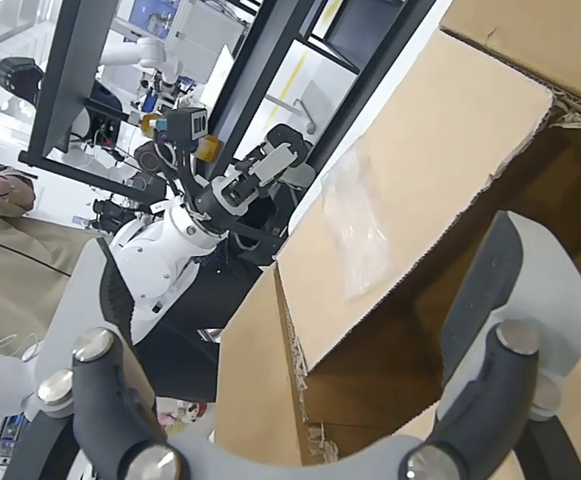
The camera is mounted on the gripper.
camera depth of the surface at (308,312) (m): 0.28
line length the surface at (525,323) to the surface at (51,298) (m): 0.88
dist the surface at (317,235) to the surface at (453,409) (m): 0.23
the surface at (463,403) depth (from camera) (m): 0.07
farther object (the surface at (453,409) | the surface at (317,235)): surface at (317,235)
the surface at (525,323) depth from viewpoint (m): 0.07
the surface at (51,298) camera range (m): 0.78
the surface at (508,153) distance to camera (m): 0.16
